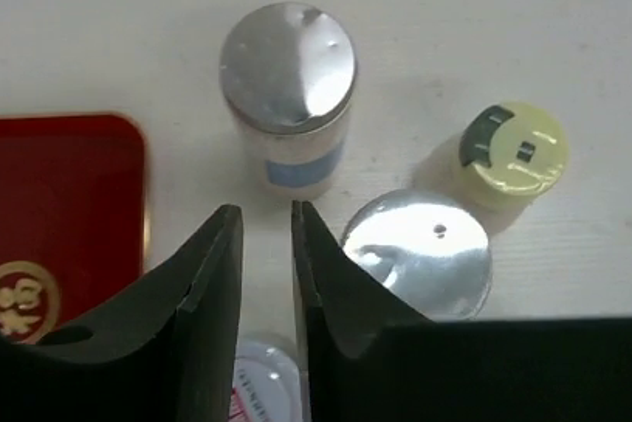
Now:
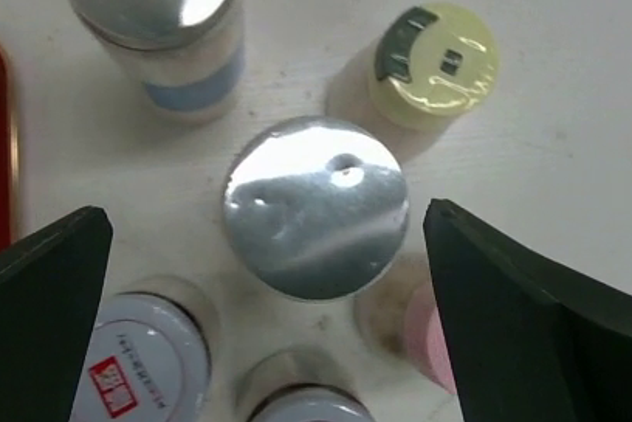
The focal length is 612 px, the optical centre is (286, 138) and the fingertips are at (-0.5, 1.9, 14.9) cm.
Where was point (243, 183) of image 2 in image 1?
[356, 242]
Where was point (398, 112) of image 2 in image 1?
[480, 193]
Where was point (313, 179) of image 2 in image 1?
[413, 240]
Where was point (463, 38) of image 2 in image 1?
[536, 132]
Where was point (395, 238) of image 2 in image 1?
[481, 291]
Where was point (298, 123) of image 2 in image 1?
[401, 194]
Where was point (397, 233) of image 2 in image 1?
[482, 290]
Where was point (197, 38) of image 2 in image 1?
[321, 125]
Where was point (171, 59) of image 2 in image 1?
[297, 142]
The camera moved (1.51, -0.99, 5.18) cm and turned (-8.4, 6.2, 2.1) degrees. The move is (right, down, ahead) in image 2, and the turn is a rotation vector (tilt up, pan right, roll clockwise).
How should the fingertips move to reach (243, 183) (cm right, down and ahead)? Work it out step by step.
Match in image 1: (356, 242)
Lens distortion: small
Corrected for the turn = (356, 242) rotated by (8.4, -6.2, -2.1) degrees = (291, 149)
Shift in x = 291 - 243 = 48 px
Pixels from centre = 291 - 286 = 5 px
Depth = (focal length · move right - pixels from centre · move ahead) / shift = (612 · 1.51 - 5 · 5.18) / 48 = (924.12 - 25.9) / 48 = 898.22 / 48 = 18.7 cm
Right of the camera = (x - centre x) · depth / focal length = (243 - 286) · 18.7 / 612 = -1.3 cm
Down from the camera = (y - centre y) · depth / focal length = (183 - 138) · 18.7 / 612 = 1.4 cm
From the fingertips = (right, down, depth) - fingertips = (-1.3, 1.4, 18.7) - (-0.5, 1.9, 14.9) = (-0.8, -0.5, 3.8) cm
Between the fingers? no
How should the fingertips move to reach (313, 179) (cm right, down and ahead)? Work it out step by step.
Match in image 1: (413, 240)
Lens distortion: small
Corrected for the turn = (413, 240) rotated by (8.4, -6.2, -2.1) degrees = (346, 145)
Shift in y = 145 - 179 = -34 px
Pixels from centre = 145 - 138 = 7 px
Depth = (focal length · move down - pixels from centre · move ahead) / shift = (612 · (-0.99) - 7 · 5.18) / (-34) = (-605.88 - 36.26) / (-34) = -642.14 / (-34) = 18.9 cm
Right of the camera = (x - centre x) · depth / focal length = (313 - 286) · 18.9 / 612 = 0.8 cm
Down from the camera = (y - centre y) · depth / focal length = (179 - 138) · 18.9 / 612 = 1.3 cm
From the fingertips = (right, down, depth) - fingertips = (0.8, 1.3, 18.9) - (-0.5, 1.9, 14.9) = (1.3, -0.6, 4.0) cm
Between the fingers? no
